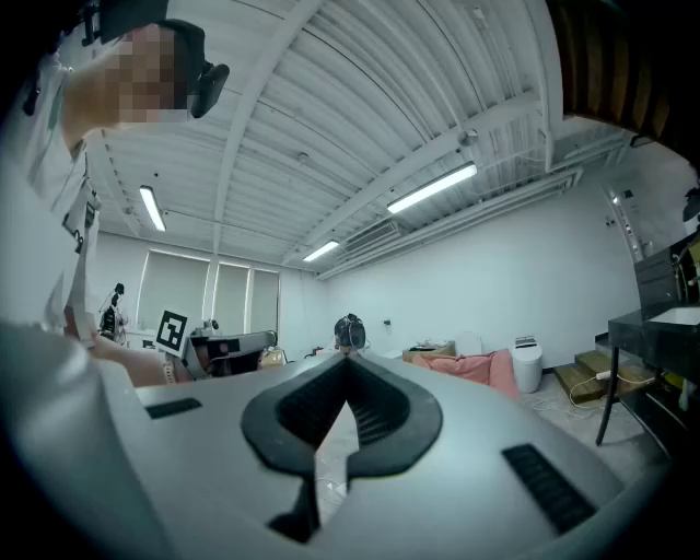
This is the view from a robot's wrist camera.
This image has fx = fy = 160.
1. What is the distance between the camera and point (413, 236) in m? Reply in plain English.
Along the camera's viewing axis, point (413, 236) is 2.76 m out.
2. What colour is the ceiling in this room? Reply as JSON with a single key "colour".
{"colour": "white"}
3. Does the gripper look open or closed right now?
I can't tell for certain
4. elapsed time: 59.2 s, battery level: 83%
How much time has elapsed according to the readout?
59.2 s
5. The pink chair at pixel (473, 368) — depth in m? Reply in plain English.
From where the picture was taken, the pink chair at pixel (473, 368) is about 0.78 m away.
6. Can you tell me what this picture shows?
A wide fisheye view of a bright room with tube lights on the ceiling, a person with a blurred face at the left, a pink cushioned item near the far wall, and a dark table on the right.
